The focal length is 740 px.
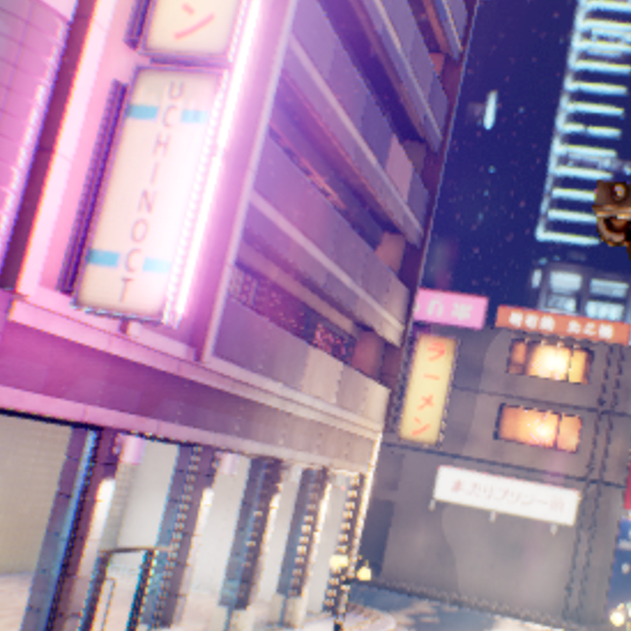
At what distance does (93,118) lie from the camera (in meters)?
11.0

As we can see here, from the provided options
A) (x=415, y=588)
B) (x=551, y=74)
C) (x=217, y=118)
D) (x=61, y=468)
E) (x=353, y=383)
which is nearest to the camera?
(x=217, y=118)

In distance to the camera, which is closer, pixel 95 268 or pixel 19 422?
pixel 95 268

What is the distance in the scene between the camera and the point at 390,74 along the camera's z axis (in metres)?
21.0

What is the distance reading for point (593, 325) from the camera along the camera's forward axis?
99.5 feet

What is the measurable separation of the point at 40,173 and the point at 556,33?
65.1 metres

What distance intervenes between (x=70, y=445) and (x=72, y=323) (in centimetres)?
1243

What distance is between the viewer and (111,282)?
1035cm

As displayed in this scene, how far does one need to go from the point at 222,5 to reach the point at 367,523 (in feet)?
97.9

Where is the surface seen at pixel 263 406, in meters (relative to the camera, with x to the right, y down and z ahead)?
(-0.97, 1.98, 16.02)

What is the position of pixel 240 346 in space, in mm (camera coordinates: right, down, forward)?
(-1270, 652, 14542)

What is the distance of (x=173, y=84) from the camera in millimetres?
10804

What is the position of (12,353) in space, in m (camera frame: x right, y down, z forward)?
(-3.60, 0.55, 10.23)

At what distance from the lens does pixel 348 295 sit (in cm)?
1881

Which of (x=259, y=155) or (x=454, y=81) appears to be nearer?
(x=259, y=155)

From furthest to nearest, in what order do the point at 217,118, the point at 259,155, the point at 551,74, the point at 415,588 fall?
1. the point at 551,74
2. the point at 415,588
3. the point at 259,155
4. the point at 217,118

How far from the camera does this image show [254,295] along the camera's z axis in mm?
18128

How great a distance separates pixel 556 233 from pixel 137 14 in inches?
2137

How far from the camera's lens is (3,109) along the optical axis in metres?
9.91

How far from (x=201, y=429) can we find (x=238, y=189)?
14.2 ft

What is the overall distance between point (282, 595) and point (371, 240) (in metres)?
11.0

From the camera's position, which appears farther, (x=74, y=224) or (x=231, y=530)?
(x=231, y=530)

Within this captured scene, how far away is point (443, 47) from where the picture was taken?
24.5 meters
